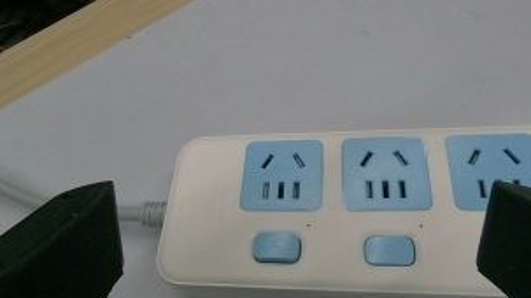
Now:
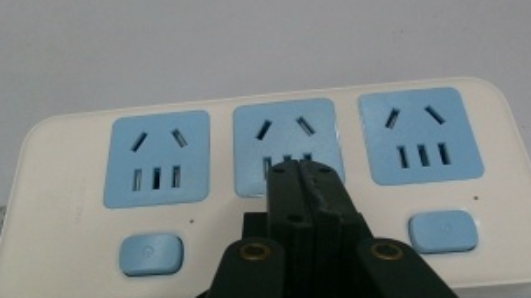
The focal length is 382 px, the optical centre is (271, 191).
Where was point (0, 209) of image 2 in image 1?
[157, 204]
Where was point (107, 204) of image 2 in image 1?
[243, 207]
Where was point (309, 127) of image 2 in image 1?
[403, 159]
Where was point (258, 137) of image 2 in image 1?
[361, 164]
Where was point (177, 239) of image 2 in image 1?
[297, 238]
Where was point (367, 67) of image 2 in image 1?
[450, 109]
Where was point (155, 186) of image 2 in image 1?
[279, 196]
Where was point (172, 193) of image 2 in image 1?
[293, 203]
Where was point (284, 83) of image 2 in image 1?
[377, 119]
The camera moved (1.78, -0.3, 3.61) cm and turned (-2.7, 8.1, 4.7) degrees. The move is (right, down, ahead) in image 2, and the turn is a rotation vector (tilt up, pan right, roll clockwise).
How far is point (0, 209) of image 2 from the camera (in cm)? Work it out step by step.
In image 1: (157, 204)
Lens distortion: small
Corrected for the turn = (157, 204) rotated by (2.7, -8.1, -4.7) degrees = (96, 198)
Disparity in x = 96 - 0 = 96 px
Pixels from centre = 96 - 271 = -175 px
Depth = (focal length × move right - pixels from centre × move ahead) / disparity = (382 × 1.78 - (-175) × 3.61) / 96 = (679.96 - (-631.75)) / 96 = 1311.71 / 96 = 13.7 cm
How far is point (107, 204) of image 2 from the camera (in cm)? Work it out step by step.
In image 1: (243, 207)
Lens distortion: small
Corrected for the turn = (243, 207) rotated by (2.7, -8.1, -4.7) degrees = (189, 194)
Disparity in x = 189 - 107 = 82 px
Pixels from centre = 189 - 271 = -82 px
Depth = (focal length × move right - pixels from centre × move ahead) / disparity = (382 × 1.78 - (-82) × 3.61) / 82 = (679.96 - (-296.02)) / 82 = 975.98 / 82 = 11.9 cm
